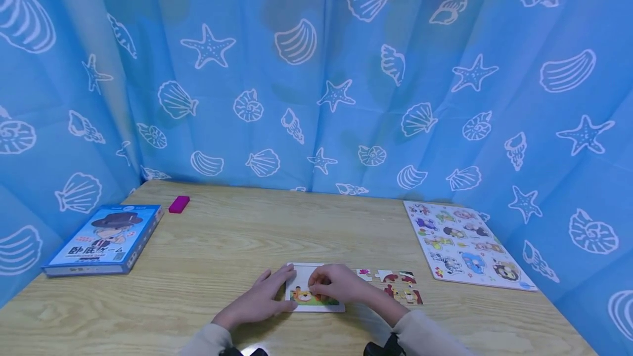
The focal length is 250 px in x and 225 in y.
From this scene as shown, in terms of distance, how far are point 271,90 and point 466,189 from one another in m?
0.668

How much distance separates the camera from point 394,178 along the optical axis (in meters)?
0.740

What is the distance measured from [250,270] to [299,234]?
15.1cm

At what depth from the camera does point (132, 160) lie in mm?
708

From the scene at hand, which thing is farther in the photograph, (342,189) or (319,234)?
(342,189)

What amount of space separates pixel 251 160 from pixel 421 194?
542 millimetres

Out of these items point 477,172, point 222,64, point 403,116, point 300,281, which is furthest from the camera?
point 477,172

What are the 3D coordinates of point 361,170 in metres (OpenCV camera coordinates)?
(0.148, -0.028, 0.726)

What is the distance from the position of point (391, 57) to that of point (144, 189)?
0.754 meters

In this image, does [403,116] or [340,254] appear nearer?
[340,254]

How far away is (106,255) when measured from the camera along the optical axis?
45.8 cm

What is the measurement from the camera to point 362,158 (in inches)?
27.23

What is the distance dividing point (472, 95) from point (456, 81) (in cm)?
6.2

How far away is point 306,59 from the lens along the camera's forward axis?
545 millimetres

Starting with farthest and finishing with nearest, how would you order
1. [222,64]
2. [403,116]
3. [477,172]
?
1. [477,172]
2. [403,116]
3. [222,64]

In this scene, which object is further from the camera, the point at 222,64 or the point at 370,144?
the point at 370,144

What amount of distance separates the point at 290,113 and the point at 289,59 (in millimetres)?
133

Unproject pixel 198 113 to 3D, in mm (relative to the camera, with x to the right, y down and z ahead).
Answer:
(-274, -177, 598)

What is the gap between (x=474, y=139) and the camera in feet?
2.214

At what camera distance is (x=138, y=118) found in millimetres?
638

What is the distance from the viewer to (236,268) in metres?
0.501

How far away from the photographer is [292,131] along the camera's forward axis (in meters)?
0.646

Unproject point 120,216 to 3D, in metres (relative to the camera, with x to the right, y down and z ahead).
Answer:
(-0.423, 0.092, 0.545)
